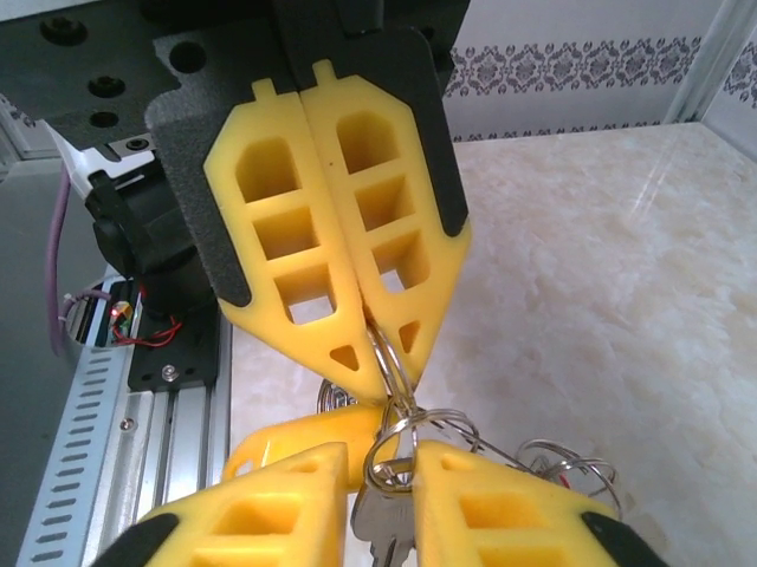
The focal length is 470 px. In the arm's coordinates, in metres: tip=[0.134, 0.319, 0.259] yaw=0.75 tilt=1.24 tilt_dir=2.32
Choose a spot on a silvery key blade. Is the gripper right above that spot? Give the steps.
Silvery key blade: at (376, 535)
Spot straight below the gripper: (381, 464)
Error right in the image ≈ 0.000 m
Error up in the image ≈ -0.006 m
Image right, in the arm's axes = (cos(yaw), sin(yaw)) = (cos(0.75), sin(0.75)) = (0.732, 0.682)
Image up, in the arm's axes = (-sin(yaw), cos(yaw)) = (-0.682, 0.732)
Move = error right · image right + error up · image up = 0.000 · (0.732, 0.682) + (-0.006) · (-0.682, 0.732) = (0.004, -0.004) m
Goal = tip + move = (0.134, 0.319) + (0.004, -0.004) = (0.138, 0.315) m
Length of the move = √(0.004² + (-0.004)²) = 0.006 m
Lined up (within 0.02 m)? 0.006 < 0.02, so yes
